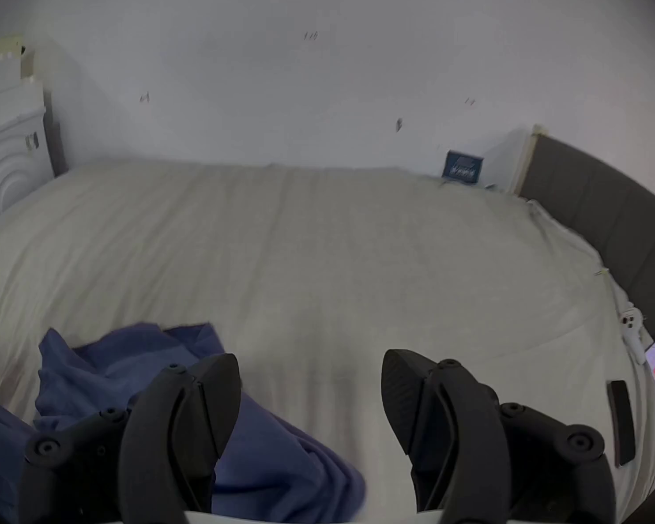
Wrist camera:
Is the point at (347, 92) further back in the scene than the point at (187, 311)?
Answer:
Yes
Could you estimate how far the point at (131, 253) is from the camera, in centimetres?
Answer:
34.1 cm
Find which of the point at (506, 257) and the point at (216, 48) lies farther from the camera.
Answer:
The point at (216, 48)
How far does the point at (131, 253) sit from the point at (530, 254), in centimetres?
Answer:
81.5 cm
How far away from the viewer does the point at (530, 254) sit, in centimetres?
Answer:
46.5 cm
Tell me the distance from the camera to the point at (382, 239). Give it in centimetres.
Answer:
45.7 cm
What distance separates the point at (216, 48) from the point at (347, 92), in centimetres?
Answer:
48.9 cm
